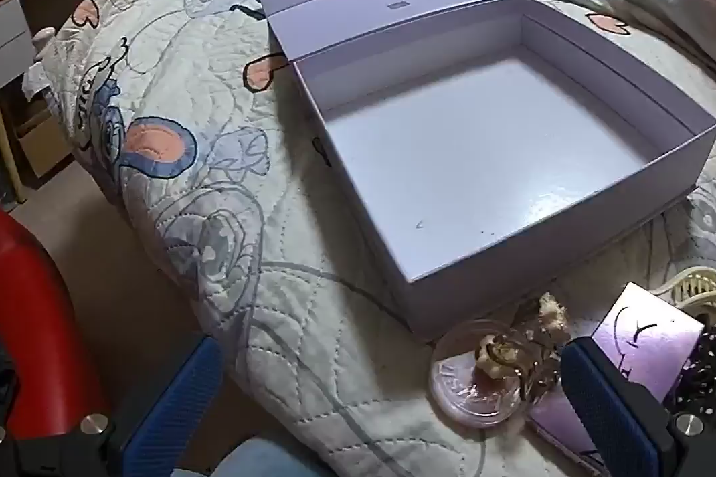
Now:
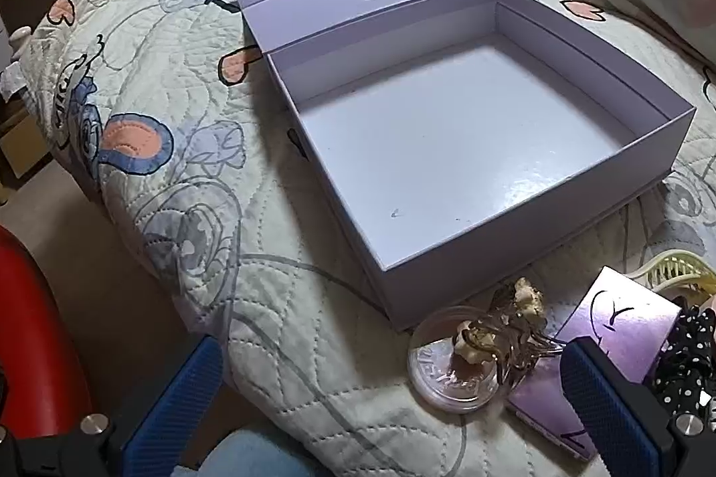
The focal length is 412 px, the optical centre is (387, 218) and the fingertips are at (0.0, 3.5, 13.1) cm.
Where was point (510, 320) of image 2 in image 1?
[534, 335]
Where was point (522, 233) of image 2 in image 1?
[547, 247]
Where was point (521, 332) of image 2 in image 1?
[544, 348]
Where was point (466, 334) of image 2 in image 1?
[490, 348]
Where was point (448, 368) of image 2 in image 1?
[470, 383]
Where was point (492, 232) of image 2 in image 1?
[518, 246]
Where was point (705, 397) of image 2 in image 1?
out of view
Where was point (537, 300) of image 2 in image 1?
[562, 315]
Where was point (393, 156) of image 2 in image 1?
[418, 167]
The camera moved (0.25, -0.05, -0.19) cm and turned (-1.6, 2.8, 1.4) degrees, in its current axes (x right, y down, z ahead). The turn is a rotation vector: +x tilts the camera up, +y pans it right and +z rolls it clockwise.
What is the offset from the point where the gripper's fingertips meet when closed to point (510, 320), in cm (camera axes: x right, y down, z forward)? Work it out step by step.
Same point in image 1: (534, 335)
Lens distortion: small
Without the rotation = (534, 335) rotated by (1.6, -2.8, -1.4) degrees = (513, 318)
Parallax in x = 513 - 510 = 3 px, too small to triangulate
Estimated depth ≈ 18.4 cm
Right of the camera ≈ 5.8 cm
Down from the camera ≈ 4.8 cm
From the fingertips = (right, down, depth) - fingertips = (5.8, 4.8, 18.4) - (0.0, 3.5, 13.1) = (5.8, 1.3, 5.3) cm
Would closing now pinch that exact spot? no
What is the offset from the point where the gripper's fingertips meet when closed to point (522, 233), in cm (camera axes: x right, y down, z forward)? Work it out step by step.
Same point in image 1: (547, 247)
Lens distortion: small
Without the rotation = (547, 247) rotated by (1.6, -2.8, -1.4) degrees = (525, 231)
Parallax in x = 525 - 522 = 3 px, too small to triangulate
Estimated depth ≈ 19.3 cm
Right of the camera ≈ 6.5 cm
Down from the camera ≈ 0.8 cm
From the fingertips = (right, down, depth) - fingertips = (6.5, 0.8, 19.3) - (0.0, 3.5, 13.1) = (6.5, -2.7, 6.2) cm
Would closing now pinch that exact spot? no
